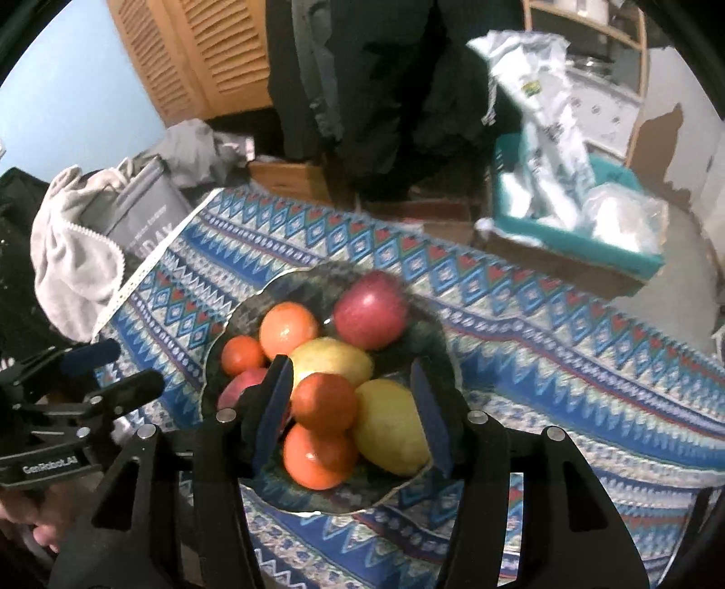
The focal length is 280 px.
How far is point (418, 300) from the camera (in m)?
0.248
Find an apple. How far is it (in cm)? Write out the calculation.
Position in the image: (371, 313)
Endpoints: (344, 341), (402, 285)
Size in pixels = √((402 − 344)² + (341 − 285)²) = 81 px
Physical size ≈ 7.0 cm
Depth = focal length × physical size ÷ size in pixels = 280 × 7.0 ÷ 81 = 24.2 cm
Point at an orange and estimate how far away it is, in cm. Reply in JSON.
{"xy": [288, 325], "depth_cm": 26.2}
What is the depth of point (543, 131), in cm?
29.2
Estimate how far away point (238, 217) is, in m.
0.435
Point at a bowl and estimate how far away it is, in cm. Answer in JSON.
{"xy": [318, 287], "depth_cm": 32.8}
